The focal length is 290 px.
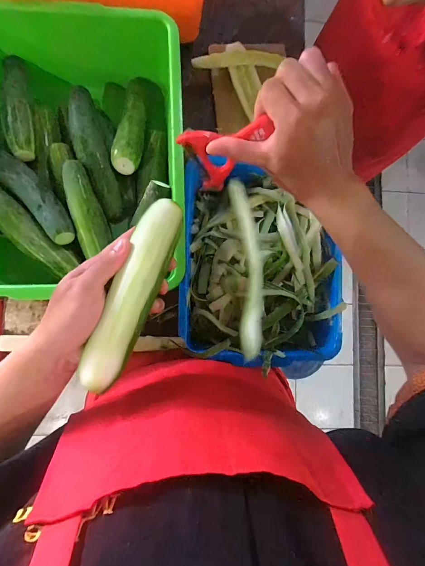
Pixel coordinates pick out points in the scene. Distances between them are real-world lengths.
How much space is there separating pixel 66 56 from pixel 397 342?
24.26 inches

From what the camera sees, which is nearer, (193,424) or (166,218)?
(193,424)

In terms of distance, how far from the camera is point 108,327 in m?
0.26

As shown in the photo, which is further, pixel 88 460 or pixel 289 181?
pixel 289 181

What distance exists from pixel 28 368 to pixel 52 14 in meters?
0.48

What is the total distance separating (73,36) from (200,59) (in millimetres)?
200

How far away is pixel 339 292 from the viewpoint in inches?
17.17

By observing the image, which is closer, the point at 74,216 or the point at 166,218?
the point at 166,218

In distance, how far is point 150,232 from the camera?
0.915 ft

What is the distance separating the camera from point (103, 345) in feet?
0.84

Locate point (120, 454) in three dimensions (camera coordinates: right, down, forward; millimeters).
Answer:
(-72, 134, 227)

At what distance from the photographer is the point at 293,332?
0.44 meters

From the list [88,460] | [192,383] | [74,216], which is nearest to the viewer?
[88,460]

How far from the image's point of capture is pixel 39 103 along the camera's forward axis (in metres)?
0.45

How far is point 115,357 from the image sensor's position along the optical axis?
25.9 cm

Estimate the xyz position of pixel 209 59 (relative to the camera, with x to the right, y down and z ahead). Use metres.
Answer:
(-0.006, -0.386, 0.503)

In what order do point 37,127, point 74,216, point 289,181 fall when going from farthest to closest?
point 37,127 > point 74,216 > point 289,181

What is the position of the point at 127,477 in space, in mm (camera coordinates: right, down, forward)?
(-59, 135, 202)

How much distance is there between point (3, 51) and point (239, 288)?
490 mm

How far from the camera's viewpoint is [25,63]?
1.492 ft

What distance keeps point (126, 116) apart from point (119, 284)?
1.050ft

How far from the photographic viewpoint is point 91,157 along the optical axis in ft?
1.37

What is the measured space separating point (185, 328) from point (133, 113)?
0.34 meters
